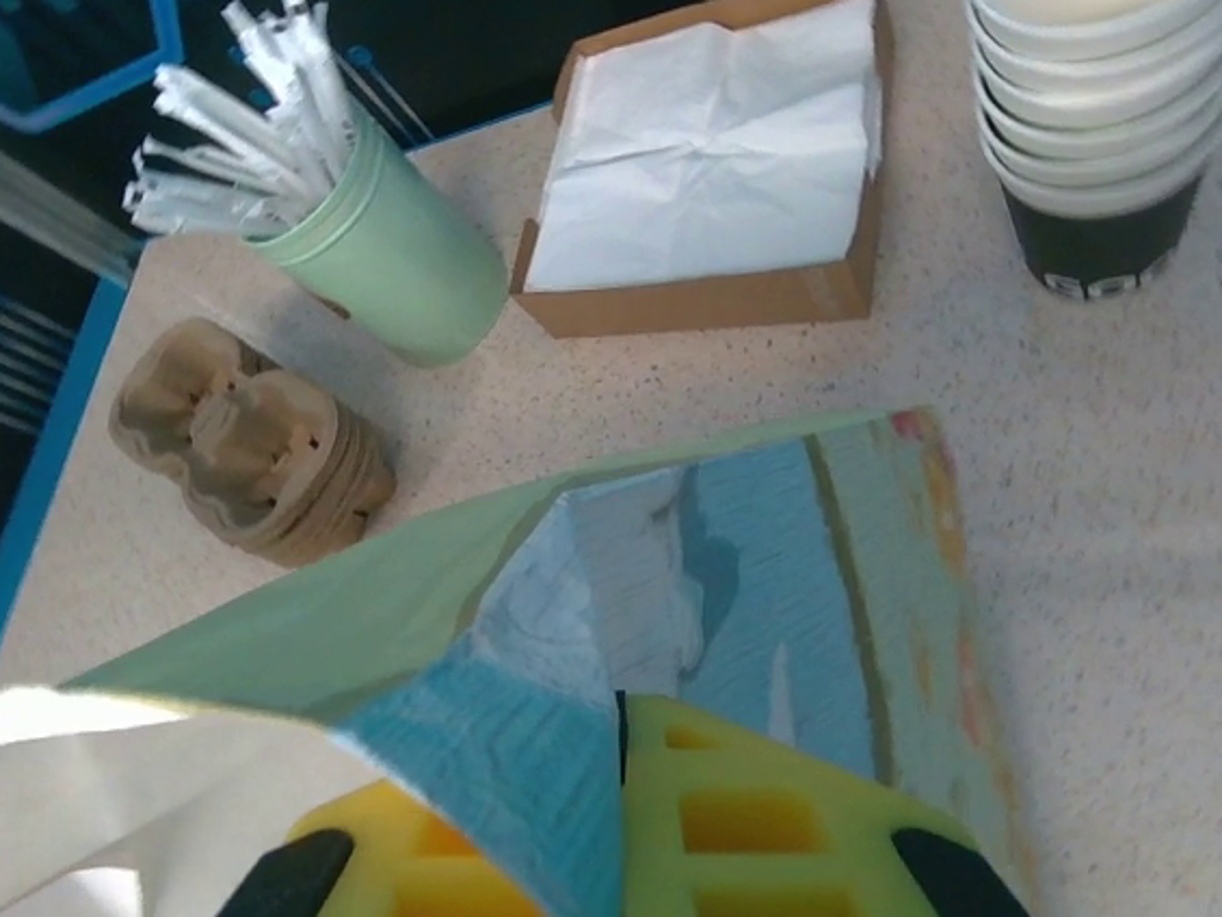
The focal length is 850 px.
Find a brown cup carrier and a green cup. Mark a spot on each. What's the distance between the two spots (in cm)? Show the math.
Brown cup carrier: pixel (273, 463), depth: about 55.8 cm
Green cup: pixel (383, 251), depth: about 51.1 cm
Gap across the image: about 15.6 cm
Depth gap = 55.8 - 51.1 = 4.7 cm
Straight-line distance = sqrt(gap across the image^2 + depth gap^2) = sqrt(15.6^2 + 4.7^2) = 16.3 cm
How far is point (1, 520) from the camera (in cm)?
80.2
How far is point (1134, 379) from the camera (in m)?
0.388
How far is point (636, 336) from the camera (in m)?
0.532
